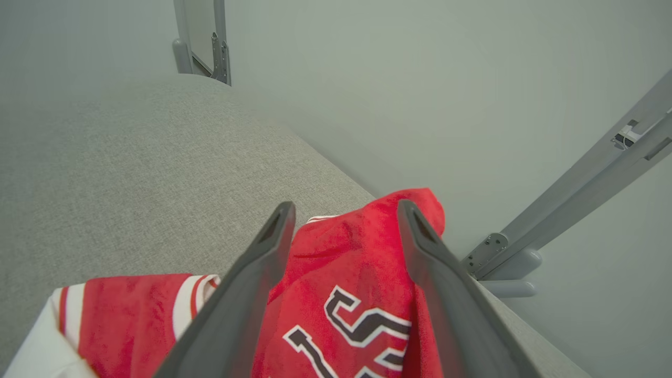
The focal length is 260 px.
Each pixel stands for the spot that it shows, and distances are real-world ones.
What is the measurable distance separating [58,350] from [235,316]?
0.547 feet

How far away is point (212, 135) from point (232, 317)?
316 mm

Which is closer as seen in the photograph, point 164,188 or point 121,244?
point 121,244

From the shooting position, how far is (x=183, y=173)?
0.271m

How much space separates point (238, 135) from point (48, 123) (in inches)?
8.20

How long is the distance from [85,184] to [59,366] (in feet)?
0.541

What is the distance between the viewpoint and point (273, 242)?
8.5 cm

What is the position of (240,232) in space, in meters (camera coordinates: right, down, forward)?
(-0.087, 0.042, 0.238)

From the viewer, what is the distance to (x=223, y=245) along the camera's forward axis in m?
0.224

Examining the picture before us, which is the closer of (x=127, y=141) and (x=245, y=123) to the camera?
(x=127, y=141)

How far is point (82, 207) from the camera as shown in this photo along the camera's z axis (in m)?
0.216

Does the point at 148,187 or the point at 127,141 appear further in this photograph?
the point at 127,141

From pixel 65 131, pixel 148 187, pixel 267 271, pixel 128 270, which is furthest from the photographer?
pixel 65 131

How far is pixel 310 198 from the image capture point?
29.5 cm

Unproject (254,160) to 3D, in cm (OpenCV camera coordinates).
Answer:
(-9.8, -3.3, 31.9)

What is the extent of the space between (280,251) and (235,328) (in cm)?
2.9

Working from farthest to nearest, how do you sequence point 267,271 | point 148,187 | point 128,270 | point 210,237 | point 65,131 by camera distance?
point 65,131, point 148,187, point 210,237, point 128,270, point 267,271

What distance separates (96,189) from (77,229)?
4.6cm

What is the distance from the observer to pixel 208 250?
0.218 m

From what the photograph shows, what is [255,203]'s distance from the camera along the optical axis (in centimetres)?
26.9

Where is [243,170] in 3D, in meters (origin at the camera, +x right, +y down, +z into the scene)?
(-0.106, -0.020, 0.299)

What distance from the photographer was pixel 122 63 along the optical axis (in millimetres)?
686

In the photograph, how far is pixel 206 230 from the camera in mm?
231
